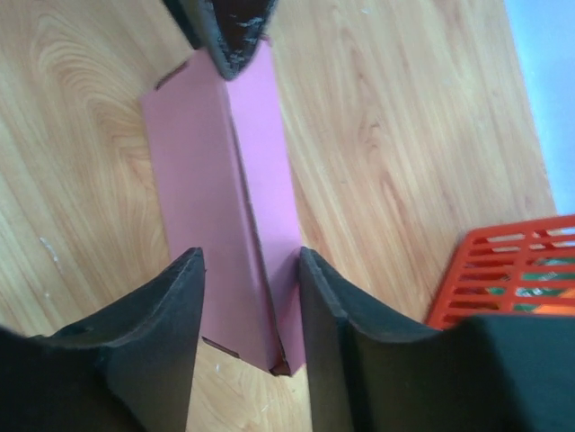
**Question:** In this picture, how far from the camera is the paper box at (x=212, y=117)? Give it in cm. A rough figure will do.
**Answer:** Around 15 centimetres.

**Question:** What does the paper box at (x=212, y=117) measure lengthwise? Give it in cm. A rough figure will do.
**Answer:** Roughly 12 centimetres.

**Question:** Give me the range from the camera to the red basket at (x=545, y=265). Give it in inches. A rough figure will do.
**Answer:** The camera is 12 inches from the red basket at (x=545, y=265).

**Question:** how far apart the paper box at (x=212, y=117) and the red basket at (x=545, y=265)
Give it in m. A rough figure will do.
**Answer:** About 0.30 metres, straight-line.

